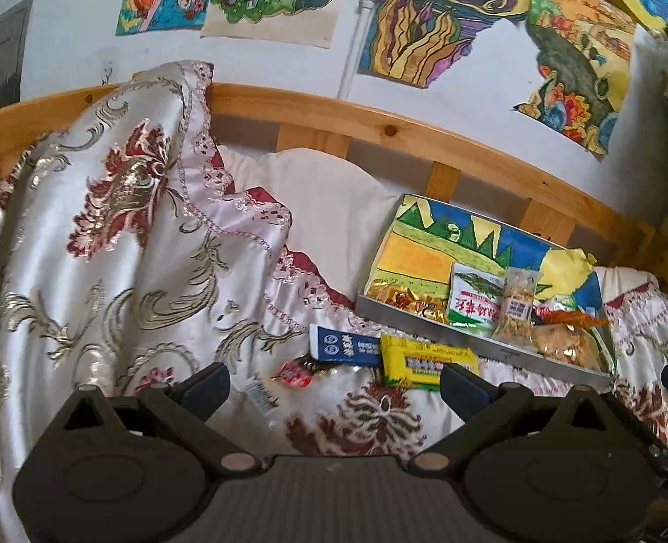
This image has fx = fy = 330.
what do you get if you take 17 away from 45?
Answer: 45 minus 17 is 28.
What's the distance from my viewpoint to the metal tray @ x=502, y=353?
Answer: ~0.321 metres
In this image, which is closer: the wooden bed rail @ x=378, y=126 or the gold foil pack @ x=406, y=298?
Answer: the gold foil pack
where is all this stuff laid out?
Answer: it's on a bed with a shiny floral cover and a wooden headboard.
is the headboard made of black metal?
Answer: no, it's light brown wood
What is the direct line distance between the wooden bed rail @ x=378, y=126 and the yellow bar @ x=424, y=363?
Answer: ~0.367 metres
Which of the blue packet @ x=344, y=345 or the green-and-white pouch @ x=475, y=300 is the shorter distance from the camera?
Answer: the blue packet
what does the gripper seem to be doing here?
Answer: it looks like it's sorting packaged snacks, maybe moving them in or out of a box.
